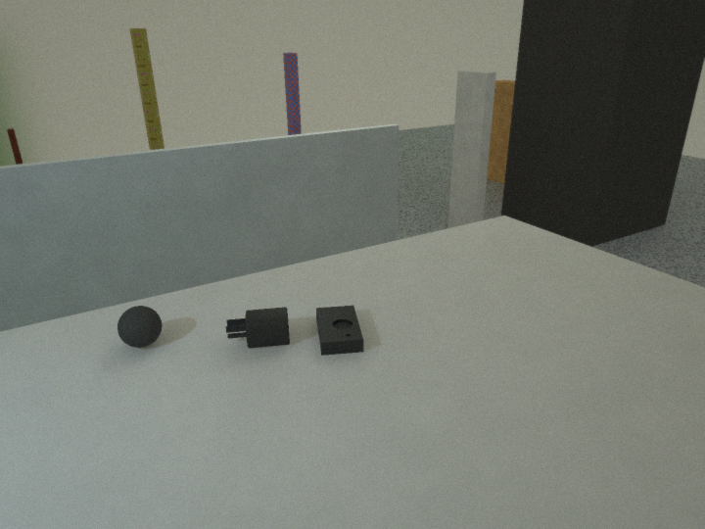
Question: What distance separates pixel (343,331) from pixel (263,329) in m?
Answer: ~0.08m

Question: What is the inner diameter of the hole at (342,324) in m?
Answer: ~0.02m

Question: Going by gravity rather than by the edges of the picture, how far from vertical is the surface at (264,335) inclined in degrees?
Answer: ~0 degrees

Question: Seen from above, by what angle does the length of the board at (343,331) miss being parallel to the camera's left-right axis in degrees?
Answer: ~83 degrees

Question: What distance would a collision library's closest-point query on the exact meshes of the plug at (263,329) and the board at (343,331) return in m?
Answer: ~0.03m

